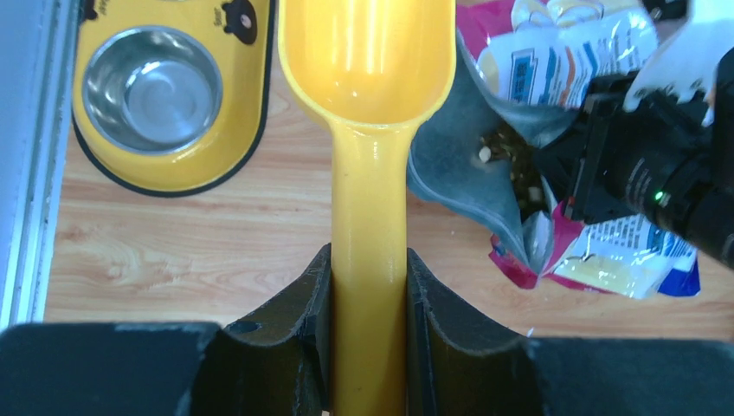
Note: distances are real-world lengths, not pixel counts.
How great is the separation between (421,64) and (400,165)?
0.044 m

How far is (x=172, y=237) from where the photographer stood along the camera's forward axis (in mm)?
426

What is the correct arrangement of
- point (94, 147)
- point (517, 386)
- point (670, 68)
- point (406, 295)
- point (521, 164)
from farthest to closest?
point (94, 147) → point (521, 164) → point (670, 68) → point (406, 295) → point (517, 386)

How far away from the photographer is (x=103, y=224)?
16.48 inches

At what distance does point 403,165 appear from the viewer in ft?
0.389

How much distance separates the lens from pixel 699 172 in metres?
0.188

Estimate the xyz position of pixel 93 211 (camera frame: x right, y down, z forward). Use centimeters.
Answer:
(-31.6, -0.1, 41.9)

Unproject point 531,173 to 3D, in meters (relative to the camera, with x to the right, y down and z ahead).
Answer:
(0.125, -0.030, 0.297)

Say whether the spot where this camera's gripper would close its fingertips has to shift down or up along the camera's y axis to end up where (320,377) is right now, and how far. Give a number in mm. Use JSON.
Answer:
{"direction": "down", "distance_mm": 21}

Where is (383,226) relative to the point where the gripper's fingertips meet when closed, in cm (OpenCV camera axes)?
(0.4, -1.3, -3.7)

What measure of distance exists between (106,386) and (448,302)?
0.255ft

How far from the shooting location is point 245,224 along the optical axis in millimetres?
437

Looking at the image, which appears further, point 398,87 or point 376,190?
point 398,87

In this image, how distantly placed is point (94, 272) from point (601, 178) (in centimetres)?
49.8

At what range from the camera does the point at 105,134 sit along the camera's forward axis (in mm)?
384

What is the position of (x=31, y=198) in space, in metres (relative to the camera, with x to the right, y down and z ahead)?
(-0.382, -0.015, 0.413)

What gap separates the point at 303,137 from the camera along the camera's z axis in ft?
1.487

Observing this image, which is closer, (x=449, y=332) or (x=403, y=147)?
(x=449, y=332)

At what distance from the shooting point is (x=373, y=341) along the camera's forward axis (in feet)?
0.353

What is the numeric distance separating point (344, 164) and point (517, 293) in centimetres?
41.9

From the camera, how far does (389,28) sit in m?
0.143

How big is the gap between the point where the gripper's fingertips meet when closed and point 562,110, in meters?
0.184

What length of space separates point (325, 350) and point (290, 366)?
0.044 meters

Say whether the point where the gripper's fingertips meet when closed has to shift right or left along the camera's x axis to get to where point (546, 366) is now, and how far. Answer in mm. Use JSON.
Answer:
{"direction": "right", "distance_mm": 17}

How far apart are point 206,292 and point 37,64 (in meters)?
0.328

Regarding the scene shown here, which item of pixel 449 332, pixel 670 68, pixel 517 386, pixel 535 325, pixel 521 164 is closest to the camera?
pixel 517 386

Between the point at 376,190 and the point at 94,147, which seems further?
the point at 94,147
